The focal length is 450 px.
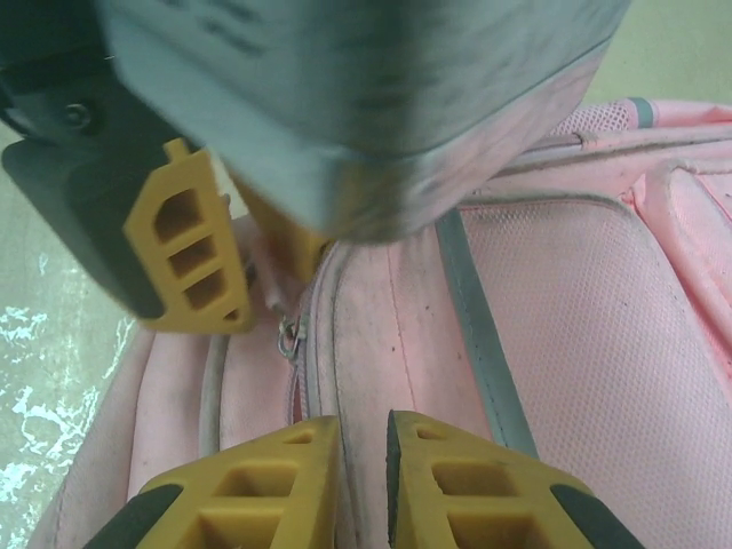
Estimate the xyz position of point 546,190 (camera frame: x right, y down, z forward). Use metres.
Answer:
(0.077, -0.034, 0.189)

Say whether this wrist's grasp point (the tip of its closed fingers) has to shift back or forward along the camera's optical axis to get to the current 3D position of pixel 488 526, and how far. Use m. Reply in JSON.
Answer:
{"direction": "back", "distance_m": 0.034}

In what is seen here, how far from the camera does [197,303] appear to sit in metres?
0.109

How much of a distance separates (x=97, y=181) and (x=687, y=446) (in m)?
0.174

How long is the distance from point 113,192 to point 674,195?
0.215 m

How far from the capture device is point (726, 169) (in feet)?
0.685

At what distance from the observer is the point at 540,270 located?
0.563 feet

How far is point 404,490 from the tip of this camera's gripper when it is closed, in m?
0.028

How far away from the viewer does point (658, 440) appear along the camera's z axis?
14.0cm

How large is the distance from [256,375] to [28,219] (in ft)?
0.557

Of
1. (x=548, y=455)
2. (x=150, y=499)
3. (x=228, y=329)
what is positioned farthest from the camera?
(x=548, y=455)

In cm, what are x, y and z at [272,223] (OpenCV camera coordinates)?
(-2.8, -1.5, 13.8)

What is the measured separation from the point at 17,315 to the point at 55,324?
0.66 inches

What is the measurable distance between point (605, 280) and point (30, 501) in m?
0.240

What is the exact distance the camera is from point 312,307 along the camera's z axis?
4.83 inches

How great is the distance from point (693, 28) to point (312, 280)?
1.560 feet

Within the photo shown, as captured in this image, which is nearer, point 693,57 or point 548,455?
point 548,455

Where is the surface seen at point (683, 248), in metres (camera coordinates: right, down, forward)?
(0.132, -0.010, 0.185)

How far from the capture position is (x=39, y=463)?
7.17 inches

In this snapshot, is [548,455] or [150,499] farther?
[548,455]

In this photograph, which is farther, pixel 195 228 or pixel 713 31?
pixel 713 31

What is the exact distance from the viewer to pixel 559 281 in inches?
6.68

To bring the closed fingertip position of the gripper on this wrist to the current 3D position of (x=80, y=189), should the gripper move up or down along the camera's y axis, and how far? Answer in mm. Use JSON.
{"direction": "up", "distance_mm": 47}

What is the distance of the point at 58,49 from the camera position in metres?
0.065

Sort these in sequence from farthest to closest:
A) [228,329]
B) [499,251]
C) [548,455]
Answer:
1. [499,251]
2. [548,455]
3. [228,329]

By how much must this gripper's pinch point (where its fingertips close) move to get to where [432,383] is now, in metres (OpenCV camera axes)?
(0.019, -0.002, 0.033)

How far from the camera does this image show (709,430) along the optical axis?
14.4cm
